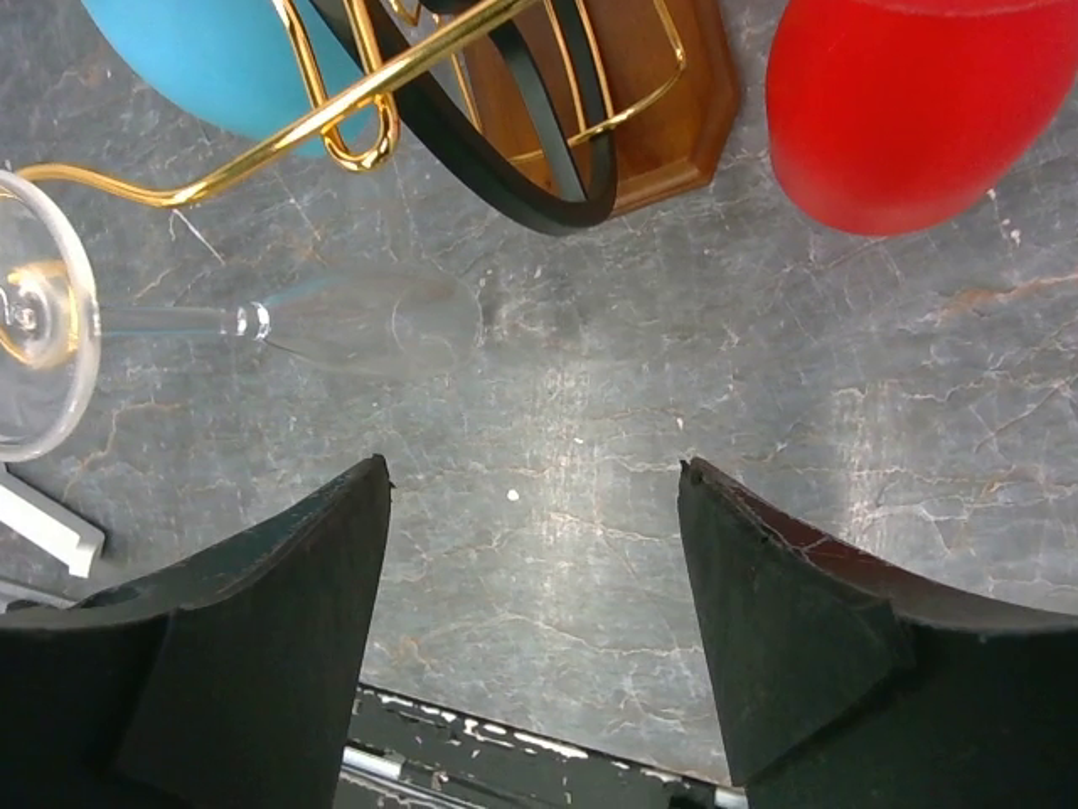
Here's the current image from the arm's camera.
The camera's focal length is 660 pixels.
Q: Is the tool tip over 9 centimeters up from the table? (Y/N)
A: Y.
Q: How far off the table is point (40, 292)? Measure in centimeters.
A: ~26 centimeters.
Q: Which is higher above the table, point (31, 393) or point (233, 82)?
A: Point (31, 393).
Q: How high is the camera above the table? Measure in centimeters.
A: ~36 centimeters.
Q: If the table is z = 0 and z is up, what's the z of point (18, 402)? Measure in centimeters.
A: ~26 centimeters.
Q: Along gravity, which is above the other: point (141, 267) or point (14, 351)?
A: Point (14, 351).
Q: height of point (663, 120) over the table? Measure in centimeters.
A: ~2 centimeters.
